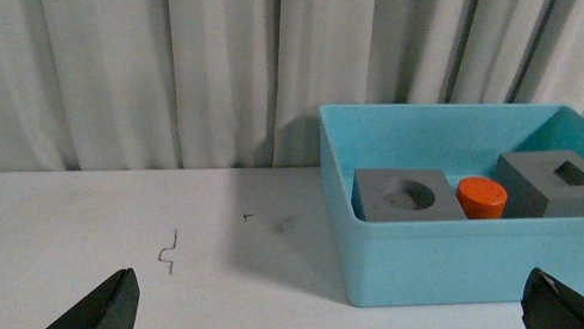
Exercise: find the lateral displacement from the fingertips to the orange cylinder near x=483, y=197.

right by 19.2cm

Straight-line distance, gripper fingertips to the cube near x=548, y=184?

roughly 44.9cm

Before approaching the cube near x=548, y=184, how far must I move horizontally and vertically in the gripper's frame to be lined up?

right by 26.0cm, then down by 17.3cm

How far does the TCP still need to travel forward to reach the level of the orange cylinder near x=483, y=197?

roughly 31.2cm

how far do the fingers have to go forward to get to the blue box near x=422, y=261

roughly 22.9cm

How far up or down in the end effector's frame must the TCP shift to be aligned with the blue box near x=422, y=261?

down by 19.2cm

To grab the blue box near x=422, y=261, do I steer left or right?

right

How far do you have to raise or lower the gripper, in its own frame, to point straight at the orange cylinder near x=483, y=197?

down by 18.2cm

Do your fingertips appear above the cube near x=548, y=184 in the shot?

no

